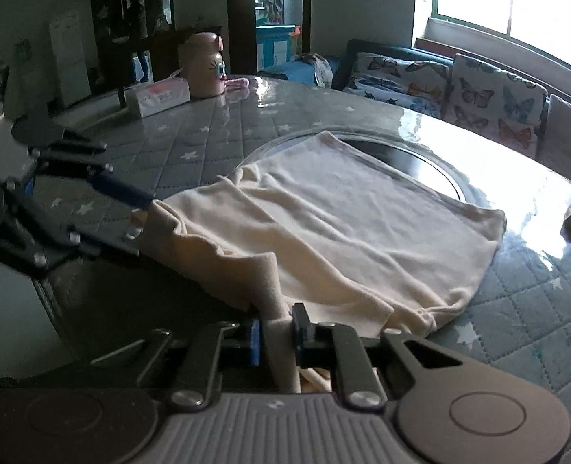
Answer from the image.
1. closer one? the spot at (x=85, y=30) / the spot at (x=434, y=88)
spot at (x=434, y=88)
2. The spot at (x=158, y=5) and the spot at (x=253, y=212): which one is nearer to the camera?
spot at (x=253, y=212)
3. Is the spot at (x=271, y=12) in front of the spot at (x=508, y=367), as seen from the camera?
No.
